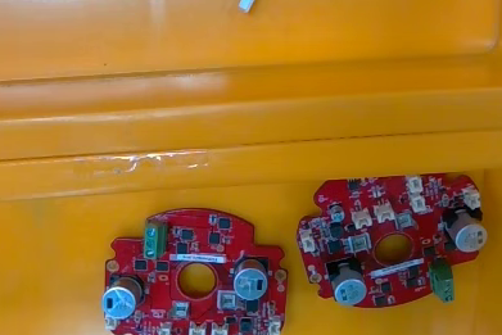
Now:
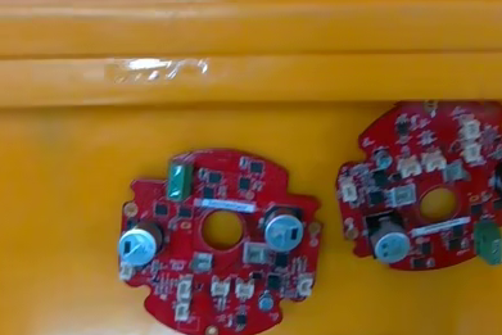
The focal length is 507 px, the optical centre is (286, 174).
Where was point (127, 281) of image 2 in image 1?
[113, 331]
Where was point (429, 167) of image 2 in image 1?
[380, 218]
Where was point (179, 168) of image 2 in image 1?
[153, 230]
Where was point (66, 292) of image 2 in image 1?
out of view
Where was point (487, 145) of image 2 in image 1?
[433, 195]
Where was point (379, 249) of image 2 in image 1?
[338, 294]
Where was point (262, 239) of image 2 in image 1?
[232, 288]
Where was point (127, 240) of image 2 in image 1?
[109, 297]
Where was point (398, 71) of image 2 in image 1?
[330, 155]
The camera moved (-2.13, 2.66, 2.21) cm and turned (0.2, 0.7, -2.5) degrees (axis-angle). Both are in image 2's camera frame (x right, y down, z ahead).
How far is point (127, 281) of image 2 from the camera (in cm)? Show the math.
Same point in image 1: (113, 331)
Lens distortion: small
With the camera's turn undone = (113, 331) rotated by (-0.2, -0.7, 2.5) degrees = (99, 326)
Parallax in y = 326 - 281 = 45 px
Pixels from centre = 326 - 174 = 152 px
Depth = (focal length * move down - pixels from centre * move ahead) / parallax = (507 * 2.66 - 152 * 2.21) / 45 = (1348.62 - 335.92) / 45 = 1012.7 / 45 = 22.5 cm
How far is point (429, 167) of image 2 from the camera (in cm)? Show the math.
Same point in image 1: (380, 218)
Lens distortion: small
With the camera's turn undone = (380, 218) rotated by (-0.2, -0.7, 2.5) degrees = (372, 224)
Parallax in x = 372 - 429 = -57 px
Pixels from centre = 372 - 286 = 86 px
Depth = (focal length * move right - pixels from centre * move ahead) / parallax = (507 * (-2.13) - 86 * 2.21) / (-57) = (-1079.91 - 190.06) / (-57) = -1269.97 / (-57) = 22.3 cm
